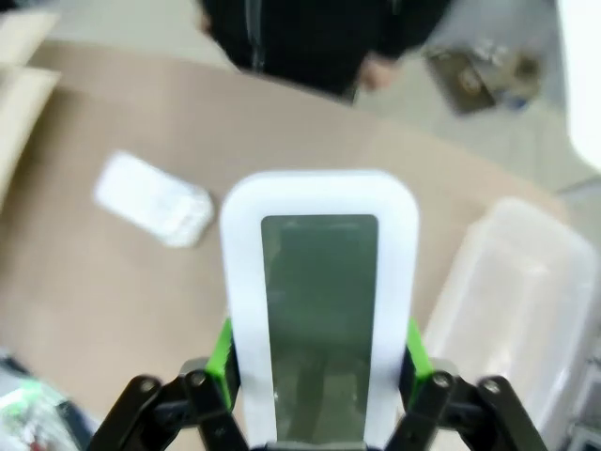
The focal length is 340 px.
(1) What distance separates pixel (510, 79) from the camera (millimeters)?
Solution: 1301 millimeters.
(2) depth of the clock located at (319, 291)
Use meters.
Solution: 0.111 meters.
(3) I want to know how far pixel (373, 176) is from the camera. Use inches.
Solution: 4.1 inches.
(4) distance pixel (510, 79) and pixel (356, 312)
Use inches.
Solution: 68.1 inches.
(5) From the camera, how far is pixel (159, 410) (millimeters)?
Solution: 87 millimeters.
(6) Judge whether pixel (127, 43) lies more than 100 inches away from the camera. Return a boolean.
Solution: False
